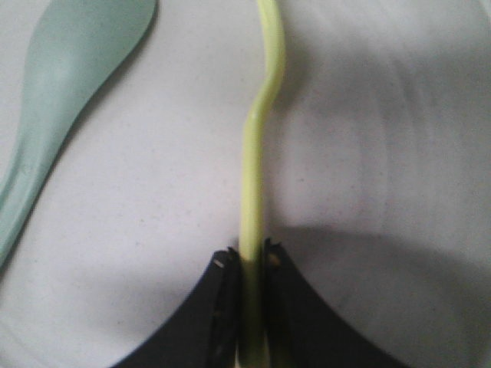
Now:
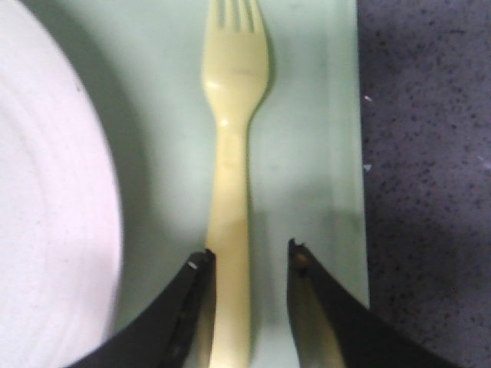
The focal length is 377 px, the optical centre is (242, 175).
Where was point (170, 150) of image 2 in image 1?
out of view
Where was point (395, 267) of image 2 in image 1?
out of view
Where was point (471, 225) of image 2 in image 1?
out of view
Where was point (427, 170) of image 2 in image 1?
out of view
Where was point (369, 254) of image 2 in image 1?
out of view
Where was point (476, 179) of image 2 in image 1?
out of view
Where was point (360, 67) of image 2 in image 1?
out of view
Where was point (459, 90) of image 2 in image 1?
out of view
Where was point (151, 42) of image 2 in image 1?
out of view
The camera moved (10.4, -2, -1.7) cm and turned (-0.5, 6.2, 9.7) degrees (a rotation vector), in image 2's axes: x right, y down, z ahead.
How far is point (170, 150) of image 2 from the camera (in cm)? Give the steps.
Same point in image 1: out of view, so can't triangulate
Estimated depth ~ 15.3 cm
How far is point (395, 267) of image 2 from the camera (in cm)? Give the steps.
Same point in image 1: out of view, so can't triangulate
Estimated depth ~ 15.2 cm
